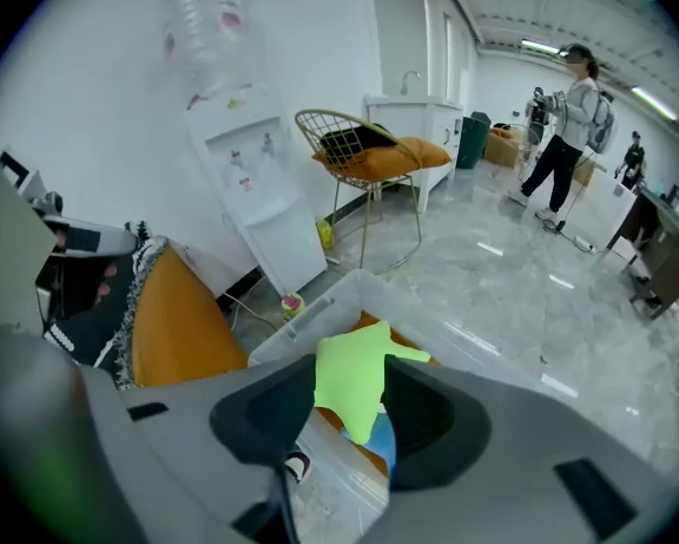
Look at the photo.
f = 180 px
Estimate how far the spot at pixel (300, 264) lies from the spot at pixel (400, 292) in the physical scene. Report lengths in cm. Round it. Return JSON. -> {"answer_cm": 49}
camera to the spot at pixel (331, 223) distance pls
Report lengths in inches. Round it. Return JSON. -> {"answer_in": 49}
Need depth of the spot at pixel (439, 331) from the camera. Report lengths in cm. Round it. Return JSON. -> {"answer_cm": 41}
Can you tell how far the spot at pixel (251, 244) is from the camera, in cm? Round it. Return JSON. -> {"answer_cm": 61}
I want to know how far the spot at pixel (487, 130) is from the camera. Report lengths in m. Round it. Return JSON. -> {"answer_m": 1.31}
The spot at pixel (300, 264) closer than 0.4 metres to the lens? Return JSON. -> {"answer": false}
